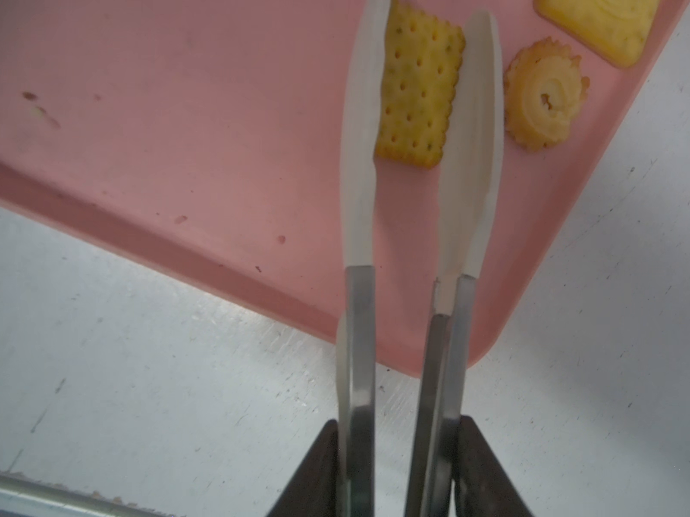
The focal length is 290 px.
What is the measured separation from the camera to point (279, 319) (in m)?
0.123

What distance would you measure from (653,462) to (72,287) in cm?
36.4

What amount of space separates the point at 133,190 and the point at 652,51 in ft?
0.765

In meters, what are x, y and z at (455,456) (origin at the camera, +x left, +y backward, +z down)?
(-0.030, -0.073, 0.050)

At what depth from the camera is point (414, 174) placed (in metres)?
0.125

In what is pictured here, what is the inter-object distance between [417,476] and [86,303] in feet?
0.439

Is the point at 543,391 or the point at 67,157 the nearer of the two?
the point at 67,157

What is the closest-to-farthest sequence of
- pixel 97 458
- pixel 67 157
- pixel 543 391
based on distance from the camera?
pixel 67 157
pixel 97 458
pixel 543 391

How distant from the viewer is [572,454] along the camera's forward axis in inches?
6.76

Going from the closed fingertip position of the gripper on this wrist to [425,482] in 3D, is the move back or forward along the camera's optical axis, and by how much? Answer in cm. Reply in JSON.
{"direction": "back", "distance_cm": 1.9}

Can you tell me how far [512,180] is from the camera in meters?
0.130

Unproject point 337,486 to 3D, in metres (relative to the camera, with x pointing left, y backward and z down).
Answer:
(0.002, -0.074, 0.055)

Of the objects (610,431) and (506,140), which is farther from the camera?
(610,431)

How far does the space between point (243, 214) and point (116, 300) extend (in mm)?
58

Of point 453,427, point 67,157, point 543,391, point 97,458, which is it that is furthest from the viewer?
point 543,391

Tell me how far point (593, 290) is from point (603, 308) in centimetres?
1.5

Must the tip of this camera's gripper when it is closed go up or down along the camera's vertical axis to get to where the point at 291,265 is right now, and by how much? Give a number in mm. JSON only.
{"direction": "up", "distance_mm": 51}

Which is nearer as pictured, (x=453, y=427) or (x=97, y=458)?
(x=453, y=427)

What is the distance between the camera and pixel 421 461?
0.076 m

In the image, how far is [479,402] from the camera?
15.2cm

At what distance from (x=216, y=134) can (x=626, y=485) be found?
0.332m

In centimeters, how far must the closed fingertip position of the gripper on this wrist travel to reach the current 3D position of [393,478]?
8.5

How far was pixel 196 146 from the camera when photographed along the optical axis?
4.63 inches

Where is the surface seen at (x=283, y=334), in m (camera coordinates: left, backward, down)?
(0.026, -0.133, 0.033)

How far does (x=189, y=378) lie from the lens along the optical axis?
0.432ft

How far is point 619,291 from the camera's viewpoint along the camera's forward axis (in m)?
0.157

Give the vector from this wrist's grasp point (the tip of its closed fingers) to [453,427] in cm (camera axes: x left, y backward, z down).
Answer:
(-1.4, 1.6, -1.1)
